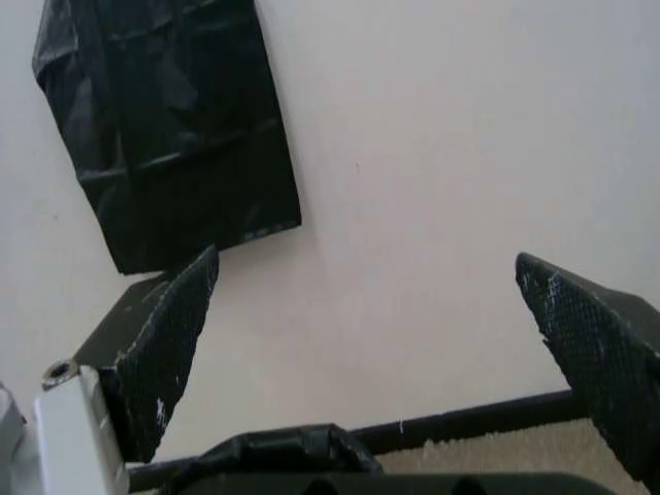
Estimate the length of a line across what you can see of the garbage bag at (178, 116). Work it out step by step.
True size ≈ 29.9 cm
Edges: (66, 144), (275, 93)
Size in pixels = √((275 - 66)² + (144 - 93)²) = 215 px
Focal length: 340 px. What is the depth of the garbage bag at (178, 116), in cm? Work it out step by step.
Depth = focal length · true size / size in pixels = 340 · 29.9 / 215 = 47.3 cm
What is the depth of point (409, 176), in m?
0.495
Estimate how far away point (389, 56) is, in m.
0.442
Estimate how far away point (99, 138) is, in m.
0.452
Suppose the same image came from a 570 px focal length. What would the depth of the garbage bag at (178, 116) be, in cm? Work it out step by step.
Depth = focal length · true size / size in pixels = 570 · 29.9 / 215 = 79.3 cm
